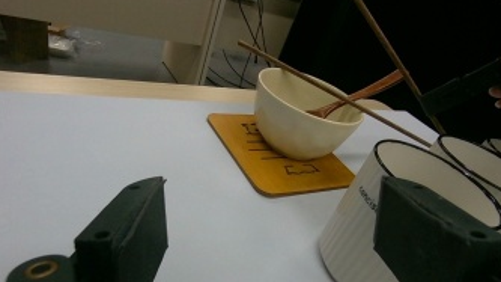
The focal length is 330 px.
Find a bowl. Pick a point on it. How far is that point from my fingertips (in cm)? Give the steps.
Where the fingertips would meet: at (274, 192), depth ≈ 11.2 cm
Bowl: at (304, 136), depth ≈ 31.7 cm
Forward = object depth − fingertip depth = 31.7 − 11.2 = 20.5 cm
Right of the fingertips ≈ 4.9 cm
Down from the fingertips ≈ -4.2 cm
Distance = √(forward² + right² + down²) = √(20.5² + 4.9² + (-4.2)²) = 21.5 cm
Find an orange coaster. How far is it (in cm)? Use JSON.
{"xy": [282, 177], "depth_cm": 32.3}
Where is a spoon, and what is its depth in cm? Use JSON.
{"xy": [391, 79], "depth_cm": 37.7}
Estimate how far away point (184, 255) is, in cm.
22.0
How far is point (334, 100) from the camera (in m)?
0.391
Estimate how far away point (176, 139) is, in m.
0.326
